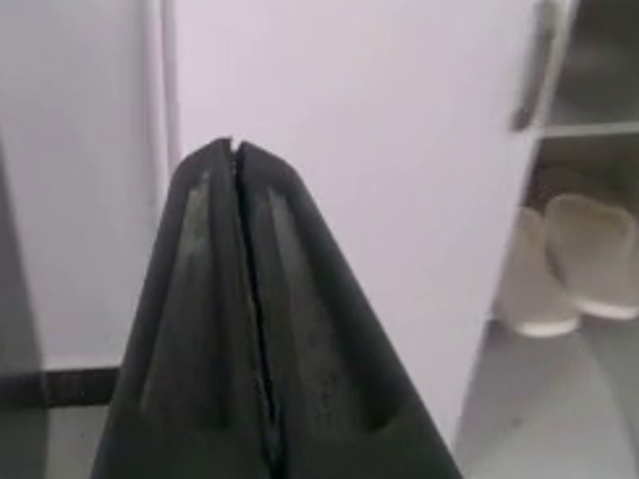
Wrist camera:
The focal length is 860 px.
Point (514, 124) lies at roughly 58.8 centimetres from the camera.
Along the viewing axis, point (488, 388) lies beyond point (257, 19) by 49.7 centimetres.
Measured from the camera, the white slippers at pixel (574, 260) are 86.0 centimetres away.
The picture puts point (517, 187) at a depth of 62.7 centimetres.
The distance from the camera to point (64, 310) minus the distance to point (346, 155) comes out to 41.4 centimetres.
